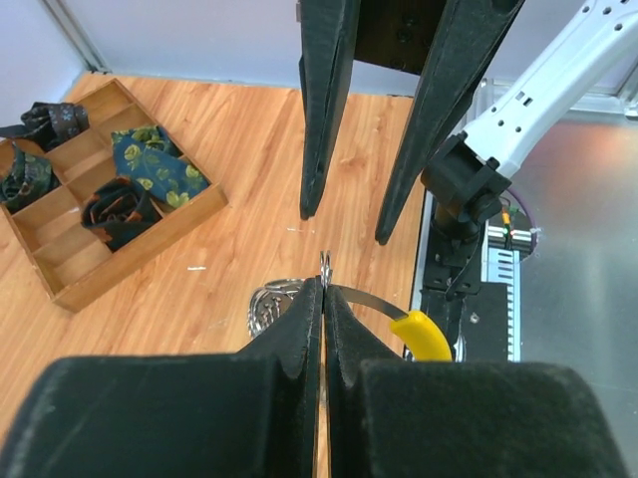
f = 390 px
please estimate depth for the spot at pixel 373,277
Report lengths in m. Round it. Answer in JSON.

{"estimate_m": 0.51}

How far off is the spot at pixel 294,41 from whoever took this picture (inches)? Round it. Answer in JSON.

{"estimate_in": 27}

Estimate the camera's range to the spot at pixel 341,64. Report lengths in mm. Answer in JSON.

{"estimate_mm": 119}

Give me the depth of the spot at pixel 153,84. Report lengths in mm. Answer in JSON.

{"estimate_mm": 754}

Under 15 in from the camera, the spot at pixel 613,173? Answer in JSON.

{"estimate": false}

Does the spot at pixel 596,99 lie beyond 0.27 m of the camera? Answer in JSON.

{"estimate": true}

